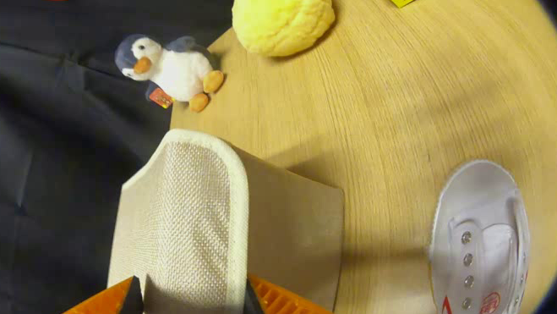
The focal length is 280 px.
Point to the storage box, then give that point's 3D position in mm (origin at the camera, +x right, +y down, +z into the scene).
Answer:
[295, 231], at (15, 63, 203)

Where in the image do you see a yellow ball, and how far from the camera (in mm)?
(281, 12), 315 mm

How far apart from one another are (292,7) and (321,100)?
0.470 ft

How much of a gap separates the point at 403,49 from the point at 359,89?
8.5 cm

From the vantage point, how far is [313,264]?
0.220m

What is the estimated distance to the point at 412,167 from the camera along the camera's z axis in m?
0.261

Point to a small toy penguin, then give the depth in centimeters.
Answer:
[172,69], 47.8 centimeters

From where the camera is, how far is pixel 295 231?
20.3cm

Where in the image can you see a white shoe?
[477, 256]

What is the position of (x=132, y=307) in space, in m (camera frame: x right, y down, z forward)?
(-0.061, 0.081, 0.097)

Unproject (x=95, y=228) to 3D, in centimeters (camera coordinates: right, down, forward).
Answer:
(-55.1, 26.3, 69.7)

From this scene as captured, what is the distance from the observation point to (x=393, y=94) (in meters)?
0.292

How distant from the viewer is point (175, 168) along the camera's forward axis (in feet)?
0.439

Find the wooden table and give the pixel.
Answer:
(396, 103)

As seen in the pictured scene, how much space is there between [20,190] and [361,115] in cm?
90.1

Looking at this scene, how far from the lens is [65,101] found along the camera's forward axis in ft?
2.345

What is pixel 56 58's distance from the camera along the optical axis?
0.671 m

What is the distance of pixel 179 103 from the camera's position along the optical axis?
649 mm

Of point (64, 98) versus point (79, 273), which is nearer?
point (79, 273)

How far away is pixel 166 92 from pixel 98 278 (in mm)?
683

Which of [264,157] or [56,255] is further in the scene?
[56,255]

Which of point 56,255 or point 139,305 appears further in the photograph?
point 56,255
